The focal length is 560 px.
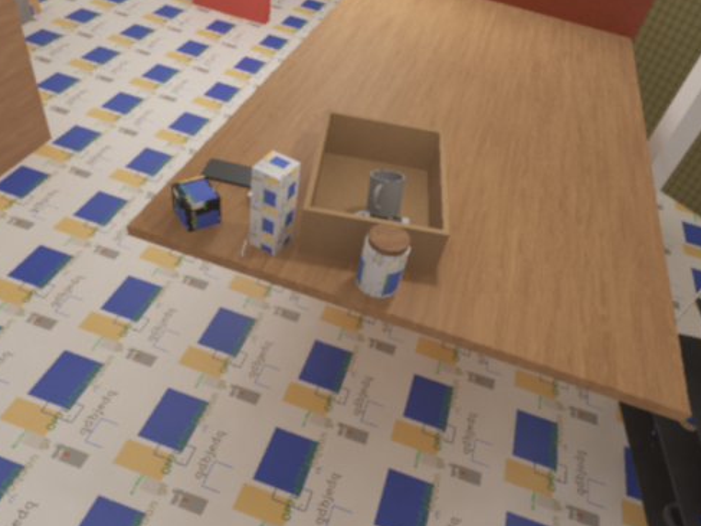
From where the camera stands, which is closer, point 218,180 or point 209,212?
point 209,212

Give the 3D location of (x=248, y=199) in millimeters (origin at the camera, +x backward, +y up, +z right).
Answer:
(-1273, 144, -232)

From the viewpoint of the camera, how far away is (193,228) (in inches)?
46.93

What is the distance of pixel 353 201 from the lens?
1.352m

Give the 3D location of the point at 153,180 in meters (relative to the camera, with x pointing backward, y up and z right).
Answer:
(-2.435, 0.357, -0.858)

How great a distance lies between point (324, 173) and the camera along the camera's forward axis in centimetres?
141.2

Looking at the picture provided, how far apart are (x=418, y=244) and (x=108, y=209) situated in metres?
1.587

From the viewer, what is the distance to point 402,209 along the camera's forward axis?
135.7 centimetres

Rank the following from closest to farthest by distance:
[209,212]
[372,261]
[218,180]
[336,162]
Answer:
[372,261]
[209,212]
[218,180]
[336,162]

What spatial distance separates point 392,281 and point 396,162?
47.9cm

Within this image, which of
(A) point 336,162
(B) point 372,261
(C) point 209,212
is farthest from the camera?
(A) point 336,162

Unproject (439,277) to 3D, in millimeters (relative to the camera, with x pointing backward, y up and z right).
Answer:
(-1215, -31, 194)

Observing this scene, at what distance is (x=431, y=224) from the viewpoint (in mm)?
1295

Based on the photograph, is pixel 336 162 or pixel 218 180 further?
pixel 336 162

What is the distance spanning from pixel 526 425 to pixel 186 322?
3.953ft

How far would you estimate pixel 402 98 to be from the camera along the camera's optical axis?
175.5cm

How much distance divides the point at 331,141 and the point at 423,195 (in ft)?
0.908

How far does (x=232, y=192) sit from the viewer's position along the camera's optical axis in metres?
1.310

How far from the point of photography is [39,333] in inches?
71.20

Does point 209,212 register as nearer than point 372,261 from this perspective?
No

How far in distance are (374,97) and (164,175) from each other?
116.8 cm

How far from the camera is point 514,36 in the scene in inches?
88.84

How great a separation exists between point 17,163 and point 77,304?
2.842ft
